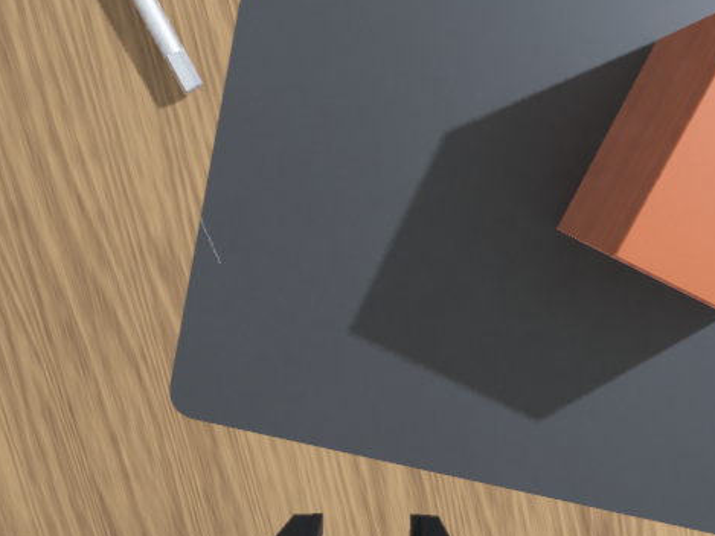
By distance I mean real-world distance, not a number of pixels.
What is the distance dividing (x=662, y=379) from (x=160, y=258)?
153mm

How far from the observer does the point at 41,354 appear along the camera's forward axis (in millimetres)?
218

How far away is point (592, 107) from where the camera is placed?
196 millimetres

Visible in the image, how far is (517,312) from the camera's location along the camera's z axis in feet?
0.68

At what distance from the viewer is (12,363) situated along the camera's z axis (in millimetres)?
219

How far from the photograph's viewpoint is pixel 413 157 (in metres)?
0.20

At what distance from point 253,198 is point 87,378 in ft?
0.24

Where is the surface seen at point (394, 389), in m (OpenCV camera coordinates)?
(0.011, 0.037, 0.212)

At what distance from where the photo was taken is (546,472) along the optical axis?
213 mm

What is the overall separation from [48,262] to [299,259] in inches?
2.88

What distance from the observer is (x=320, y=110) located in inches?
7.92

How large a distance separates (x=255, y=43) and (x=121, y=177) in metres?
0.05

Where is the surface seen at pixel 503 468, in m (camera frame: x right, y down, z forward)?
(0.045, 0.062, 0.214)

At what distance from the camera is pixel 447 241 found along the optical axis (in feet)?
0.67

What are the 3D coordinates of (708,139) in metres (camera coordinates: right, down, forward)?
(0.071, -0.026, 0.140)

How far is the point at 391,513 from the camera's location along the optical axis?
21.9 cm
